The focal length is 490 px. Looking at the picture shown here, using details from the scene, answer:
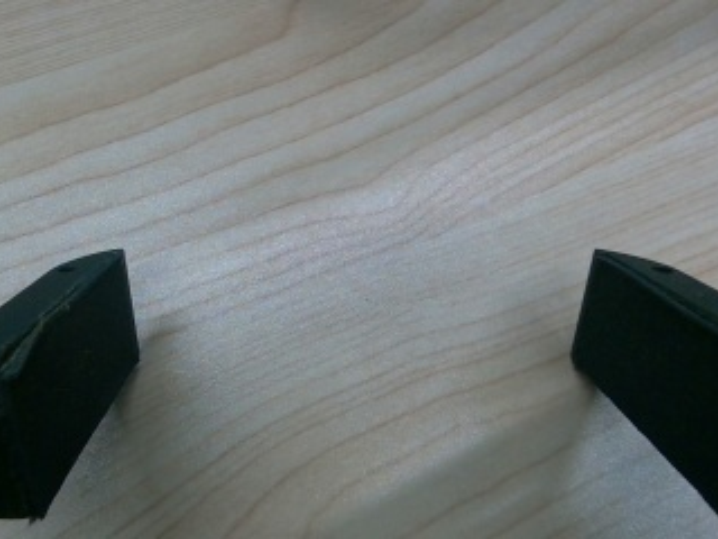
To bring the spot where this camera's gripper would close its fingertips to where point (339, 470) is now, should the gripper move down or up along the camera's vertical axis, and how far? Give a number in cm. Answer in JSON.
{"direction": "down", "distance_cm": 4.0}

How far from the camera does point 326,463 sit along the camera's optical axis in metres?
0.117

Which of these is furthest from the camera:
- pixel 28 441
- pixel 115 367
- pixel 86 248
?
pixel 86 248

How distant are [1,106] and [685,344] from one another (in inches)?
7.60

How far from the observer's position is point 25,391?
63 millimetres

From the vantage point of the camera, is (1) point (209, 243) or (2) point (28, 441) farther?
(1) point (209, 243)

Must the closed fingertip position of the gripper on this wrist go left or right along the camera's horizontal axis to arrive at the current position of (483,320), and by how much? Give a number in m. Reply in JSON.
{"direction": "right", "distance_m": 0.034}

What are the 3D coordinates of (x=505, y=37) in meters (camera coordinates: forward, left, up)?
(0.180, -0.052, 0.083)

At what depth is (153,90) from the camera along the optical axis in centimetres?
15.6

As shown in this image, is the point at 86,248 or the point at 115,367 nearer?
the point at 115,367

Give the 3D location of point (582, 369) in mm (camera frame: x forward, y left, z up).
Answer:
(123, -54, -24)

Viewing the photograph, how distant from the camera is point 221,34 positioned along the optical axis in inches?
6.61

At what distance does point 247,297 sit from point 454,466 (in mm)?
68

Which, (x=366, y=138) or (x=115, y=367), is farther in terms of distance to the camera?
(x=366, y=138)

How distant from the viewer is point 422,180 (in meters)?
0.152

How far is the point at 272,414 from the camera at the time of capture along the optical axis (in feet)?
0.393

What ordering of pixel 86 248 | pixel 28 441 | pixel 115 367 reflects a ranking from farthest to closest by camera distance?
pixel 86 248
pixel 115 367
pixel 28 441

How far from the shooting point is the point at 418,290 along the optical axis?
0.452 feet

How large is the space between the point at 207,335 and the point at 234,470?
34 millimetres

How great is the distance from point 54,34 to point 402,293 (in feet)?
0.499

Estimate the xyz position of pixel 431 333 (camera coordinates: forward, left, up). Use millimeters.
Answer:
(133, -19, -17)

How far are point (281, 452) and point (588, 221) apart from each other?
4.36 inches

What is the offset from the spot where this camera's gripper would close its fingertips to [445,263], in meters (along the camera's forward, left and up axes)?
(0.028, -0.025, 0.009)

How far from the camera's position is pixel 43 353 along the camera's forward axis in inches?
2.65

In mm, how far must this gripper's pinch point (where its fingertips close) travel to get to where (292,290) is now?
27

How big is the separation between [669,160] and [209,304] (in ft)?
0.489

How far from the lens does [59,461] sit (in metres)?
0.071
